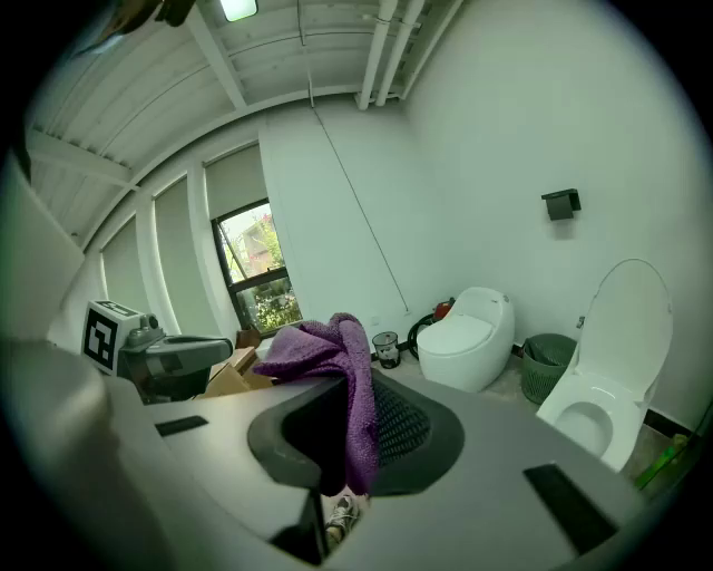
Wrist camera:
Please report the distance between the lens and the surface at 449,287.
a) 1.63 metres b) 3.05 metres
a)
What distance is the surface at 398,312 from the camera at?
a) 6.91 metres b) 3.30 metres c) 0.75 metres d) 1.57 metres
d)
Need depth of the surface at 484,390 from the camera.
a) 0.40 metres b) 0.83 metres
b)
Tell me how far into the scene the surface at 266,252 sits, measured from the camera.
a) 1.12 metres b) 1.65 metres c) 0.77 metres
b)
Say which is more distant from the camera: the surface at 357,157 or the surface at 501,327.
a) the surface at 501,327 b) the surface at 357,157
b)
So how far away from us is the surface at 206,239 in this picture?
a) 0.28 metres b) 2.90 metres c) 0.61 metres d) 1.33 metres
d)
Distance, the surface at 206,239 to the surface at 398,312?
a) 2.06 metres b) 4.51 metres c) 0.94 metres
a)
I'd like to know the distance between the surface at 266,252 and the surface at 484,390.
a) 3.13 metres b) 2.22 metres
b)
